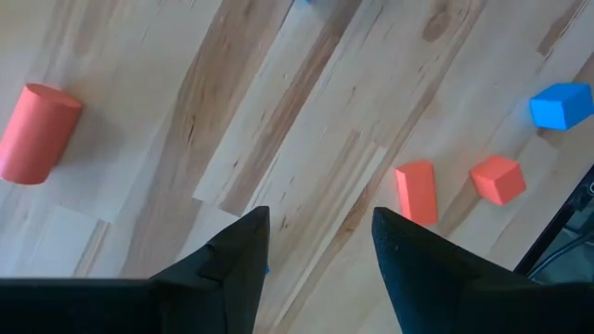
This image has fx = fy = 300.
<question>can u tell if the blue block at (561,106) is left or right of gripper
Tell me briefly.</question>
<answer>From what I can see, right.</answer>
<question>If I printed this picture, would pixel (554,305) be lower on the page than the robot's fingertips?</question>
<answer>Yes.</answer>
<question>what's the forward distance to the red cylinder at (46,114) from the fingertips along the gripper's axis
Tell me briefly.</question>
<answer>87mm from the fingertips.</answer>
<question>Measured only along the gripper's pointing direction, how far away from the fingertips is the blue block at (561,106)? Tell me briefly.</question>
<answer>Approximately 161mm.</answer>
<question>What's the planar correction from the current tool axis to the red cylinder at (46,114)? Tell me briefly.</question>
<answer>Slide 166mm to the left and 25mm up.</answer>
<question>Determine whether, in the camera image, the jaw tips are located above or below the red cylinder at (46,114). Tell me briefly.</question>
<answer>The jaw tips appear below the red cylinder at (46,114) in the camera image.</answer>
